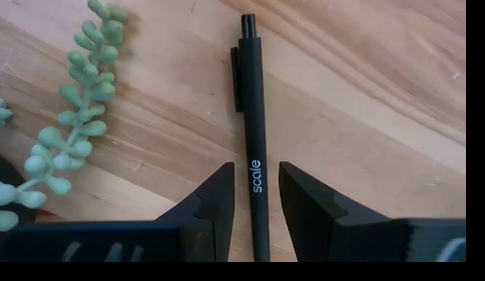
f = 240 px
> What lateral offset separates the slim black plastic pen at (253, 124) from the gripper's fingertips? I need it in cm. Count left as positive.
+0.3
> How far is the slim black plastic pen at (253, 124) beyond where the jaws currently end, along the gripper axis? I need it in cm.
0.9
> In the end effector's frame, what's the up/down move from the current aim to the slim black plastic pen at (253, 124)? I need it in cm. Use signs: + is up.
+2.0
